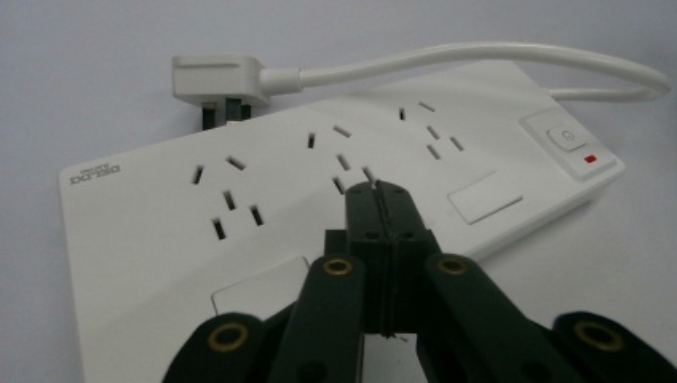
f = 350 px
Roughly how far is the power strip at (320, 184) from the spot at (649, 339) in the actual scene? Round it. 14 cm
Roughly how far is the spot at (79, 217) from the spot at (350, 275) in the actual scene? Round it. 9 cm
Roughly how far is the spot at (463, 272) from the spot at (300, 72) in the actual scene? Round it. 11 cm
